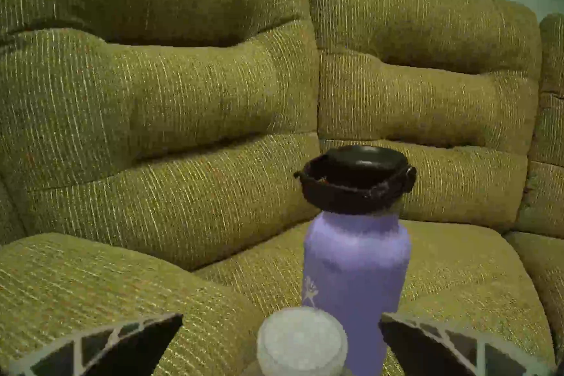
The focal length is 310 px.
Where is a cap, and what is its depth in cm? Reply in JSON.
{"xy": [303, 348], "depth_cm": 9.3}
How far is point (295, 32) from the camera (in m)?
0.668
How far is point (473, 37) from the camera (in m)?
0.748
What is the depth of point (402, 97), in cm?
76.1
